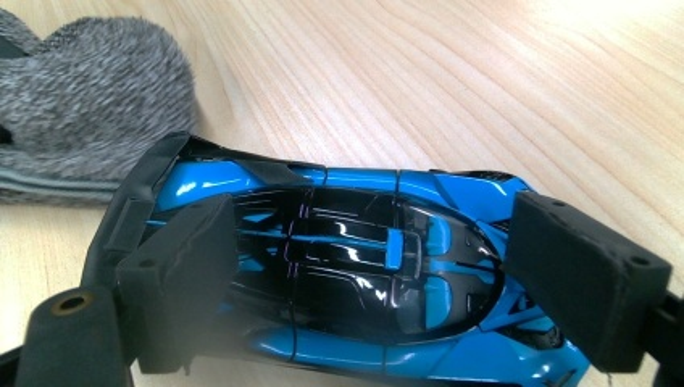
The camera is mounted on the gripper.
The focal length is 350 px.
The sock located at (89, 89) has a depth from the camera of 13.1 cm.
The car located at (355, 266) lies at a distance from the sock located at (89, 89) of about 12.1 cm.
In this image, the depth of the surface at (673, 213) is roughly 12.7 cm.
